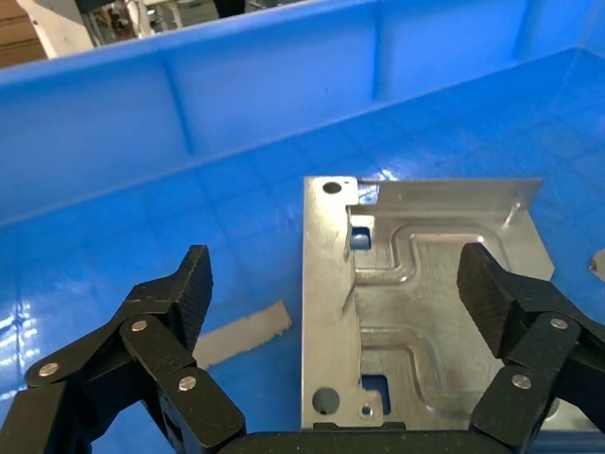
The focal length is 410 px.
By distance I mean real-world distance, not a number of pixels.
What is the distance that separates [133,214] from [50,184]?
0.06m

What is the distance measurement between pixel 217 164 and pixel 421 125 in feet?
0.56

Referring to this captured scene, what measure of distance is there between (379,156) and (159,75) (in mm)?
165

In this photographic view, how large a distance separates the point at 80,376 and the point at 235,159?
24.1cm

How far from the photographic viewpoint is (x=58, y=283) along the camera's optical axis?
0.807ft

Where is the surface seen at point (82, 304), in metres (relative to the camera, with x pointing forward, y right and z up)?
(0.235, -0.126, -0.044)

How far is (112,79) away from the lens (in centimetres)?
24.7

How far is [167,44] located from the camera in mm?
248

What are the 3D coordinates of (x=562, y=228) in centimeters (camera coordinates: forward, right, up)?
(26.0, 16.7, -0.1)

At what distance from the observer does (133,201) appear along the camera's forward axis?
293 mm

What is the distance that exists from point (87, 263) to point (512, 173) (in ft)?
0.97

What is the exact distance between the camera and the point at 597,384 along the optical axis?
0.325 ft

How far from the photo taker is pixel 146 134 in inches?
11.06

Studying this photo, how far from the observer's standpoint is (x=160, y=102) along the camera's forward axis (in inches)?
10.62

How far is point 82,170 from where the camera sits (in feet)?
0.92

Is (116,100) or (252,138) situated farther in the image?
(252,138)

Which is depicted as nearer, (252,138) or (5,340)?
(5,340)

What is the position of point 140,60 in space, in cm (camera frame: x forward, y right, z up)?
(24.6, -9.7, 10.0)

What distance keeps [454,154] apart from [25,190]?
0.996 feet

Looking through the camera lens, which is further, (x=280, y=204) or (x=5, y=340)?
(x=280, y=204)

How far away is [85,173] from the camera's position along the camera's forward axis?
281mm
